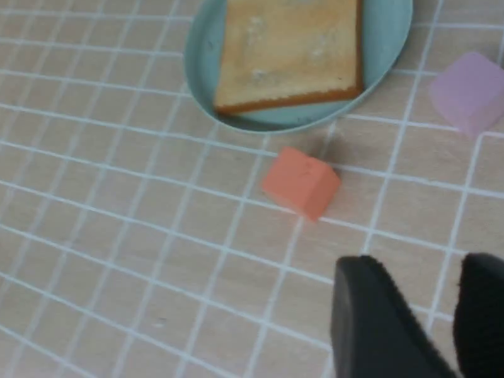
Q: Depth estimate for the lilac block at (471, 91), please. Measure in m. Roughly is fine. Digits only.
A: 0.35
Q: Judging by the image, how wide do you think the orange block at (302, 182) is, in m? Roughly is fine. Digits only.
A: 0.05
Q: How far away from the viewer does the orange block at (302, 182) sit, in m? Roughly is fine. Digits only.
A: 0.38
